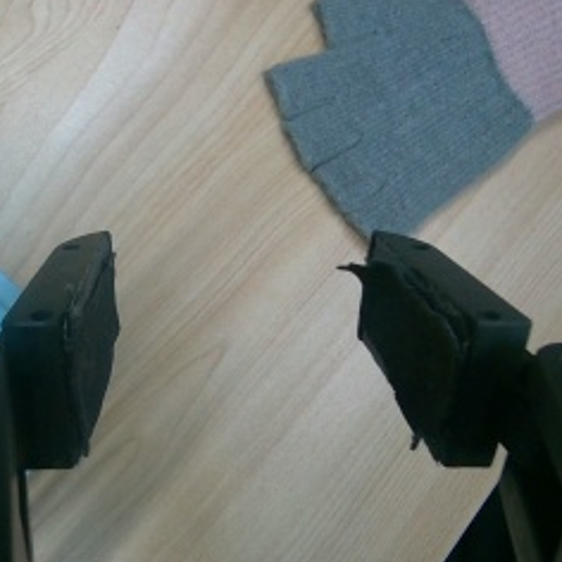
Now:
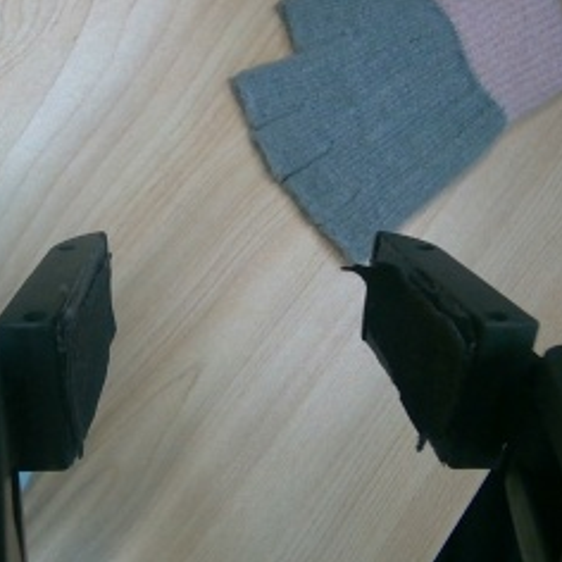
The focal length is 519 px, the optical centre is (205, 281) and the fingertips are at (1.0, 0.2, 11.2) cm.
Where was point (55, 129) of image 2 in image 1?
[96, 112]
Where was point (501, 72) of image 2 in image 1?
[529, 74]
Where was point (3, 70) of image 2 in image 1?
[48, 54]
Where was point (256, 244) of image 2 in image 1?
[284, 229]
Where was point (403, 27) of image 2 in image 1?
[434, 27]
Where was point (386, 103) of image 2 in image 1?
[416, 99]
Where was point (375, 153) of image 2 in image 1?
[403, 147]
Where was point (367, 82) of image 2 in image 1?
[397, 78]
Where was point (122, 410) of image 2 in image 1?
[148, 384]
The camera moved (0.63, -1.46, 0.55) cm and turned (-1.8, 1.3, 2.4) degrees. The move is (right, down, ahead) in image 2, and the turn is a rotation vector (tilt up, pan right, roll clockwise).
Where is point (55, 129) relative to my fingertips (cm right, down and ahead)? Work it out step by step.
Same point in image 1: (96, 112)
Lens distortion: small
With the camera's turn undone = (96, 112) rotated by (1.8, -1.3, -2.4) degrees = (75, 98)
Parallax in y = 98 − 129 = -31 px
Pixels from centre = 98 − 281 = -183 px
Depth = (focal length × move down − pixels from centre × move ahead) ÷ parallax = (519 × (-1.46) − (-183) × 0.55) ÷ (-31) = (-757.74 − (-100.65)) ÷ (-31) = -657.09 ÷ (-31) = 21.2 cm
Right of the camera = (x − centre x) × depth ÷ focal length = (55 − 205) × 21.2 ÷ 519 = -6.1 cm
Down from the camera = (y − centre y) × depth ÷ focal length = (129 − 281) × 21.2 ÷ 519 = -6.2 cm
From the fingertips = (right, down, depth) − fingertips = (-6.1, -6.2, 21.2) − (1.0, 0.2, 11.2) = (-7.1, -6.4, 10.0) cm
Between the fingers? no
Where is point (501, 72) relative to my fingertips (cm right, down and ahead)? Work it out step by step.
Same point in image 1: (529, 74)
Lens distortion: small
With the camera's turn undone = (529, 74) rotated by (1.8, -1.3, -2.4) degrees = (508, 45)
Parallax in y = 45 − 72 = -27 px
Pixels from centre = 45 − 281 = -236 px
Depth = (focal length × move down − pixels from centre × move ahead) ÷ parallax = (519 × (-1.46) − (-236) × 0.55) ÷ (-27) = (-757.74 − (-129.8)) ÷ (-27) = -627.94 ÷ (-27) = 23.3 cm
Right of the camera ≈ 13.4 cm
Down from the camera ≈ -9.5 cm
From the fingertips = (right, down, depth) − fingertips = (13.4, -9.5, 23.3) − (1.0, 0.2, 11.2) = (12.4, -9.7, 12.1) cm
Between the fingers? no
